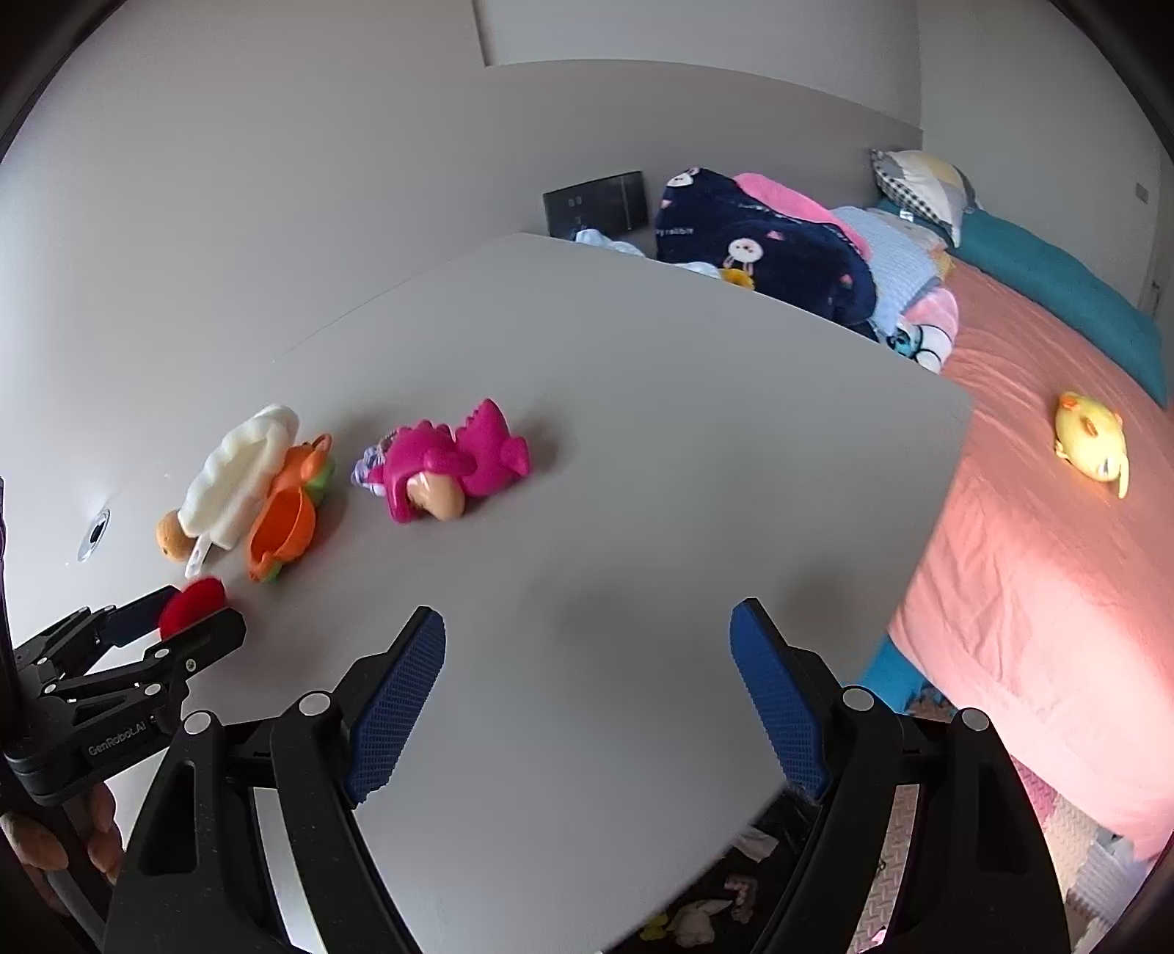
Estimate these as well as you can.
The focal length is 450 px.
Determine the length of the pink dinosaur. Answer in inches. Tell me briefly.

It's about 2.4 inches long.

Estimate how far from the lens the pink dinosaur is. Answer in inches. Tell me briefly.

Around 6.8 inches.

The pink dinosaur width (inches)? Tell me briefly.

I'd estimate 1.6 inches.

